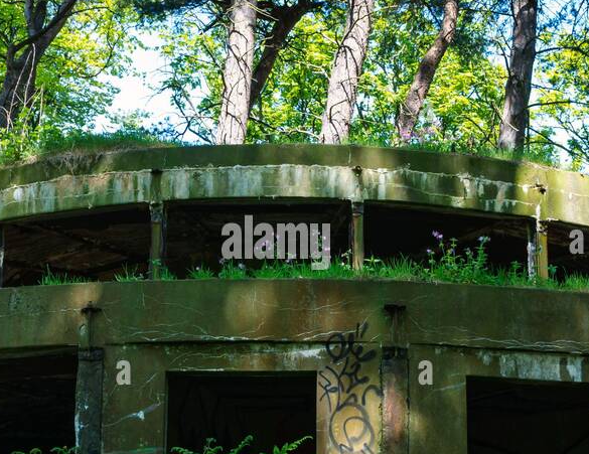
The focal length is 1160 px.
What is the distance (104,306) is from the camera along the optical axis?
13071 millimetres

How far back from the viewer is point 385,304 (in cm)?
1279

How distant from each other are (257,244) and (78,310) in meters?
4.12

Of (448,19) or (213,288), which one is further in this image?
(448,19)

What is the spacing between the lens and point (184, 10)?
28.5 meters

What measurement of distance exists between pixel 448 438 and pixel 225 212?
5.53m

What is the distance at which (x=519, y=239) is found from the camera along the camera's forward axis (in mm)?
17933

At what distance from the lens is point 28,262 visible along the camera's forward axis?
18727 mm

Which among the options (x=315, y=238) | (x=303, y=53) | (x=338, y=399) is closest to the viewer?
(x=338, y=399)

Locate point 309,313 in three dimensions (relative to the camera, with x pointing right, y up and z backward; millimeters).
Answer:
(166, -958, -12823)

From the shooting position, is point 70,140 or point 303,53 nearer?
point 70,140

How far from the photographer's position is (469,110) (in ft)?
121

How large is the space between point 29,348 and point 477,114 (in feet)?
81.1

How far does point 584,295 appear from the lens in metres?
13.4

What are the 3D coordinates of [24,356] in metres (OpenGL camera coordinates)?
(-3.19, -1.54, -13.67)

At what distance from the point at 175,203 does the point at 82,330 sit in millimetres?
3199

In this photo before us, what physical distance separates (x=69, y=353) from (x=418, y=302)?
4.06 metres

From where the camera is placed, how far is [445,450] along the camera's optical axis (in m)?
12.4

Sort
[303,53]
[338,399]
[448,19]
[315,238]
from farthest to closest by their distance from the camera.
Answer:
[303,53] → [448,19] → [315,238] → [338,399]

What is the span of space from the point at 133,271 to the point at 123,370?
603 centimetres

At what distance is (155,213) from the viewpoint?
1549cm

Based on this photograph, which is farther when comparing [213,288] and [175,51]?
[175,51]

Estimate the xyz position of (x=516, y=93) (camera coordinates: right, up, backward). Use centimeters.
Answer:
(428, 258, -2273)
